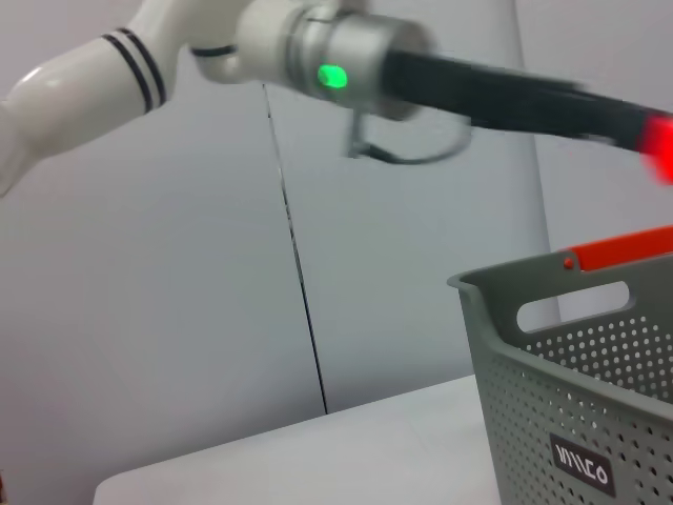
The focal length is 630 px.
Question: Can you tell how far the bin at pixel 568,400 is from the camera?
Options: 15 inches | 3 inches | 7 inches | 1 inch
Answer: 15 inches

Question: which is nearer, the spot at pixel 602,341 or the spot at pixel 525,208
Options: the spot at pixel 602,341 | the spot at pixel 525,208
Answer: the spot at pixel 602,341

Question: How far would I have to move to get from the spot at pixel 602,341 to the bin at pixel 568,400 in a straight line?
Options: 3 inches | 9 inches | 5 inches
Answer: 9 inches

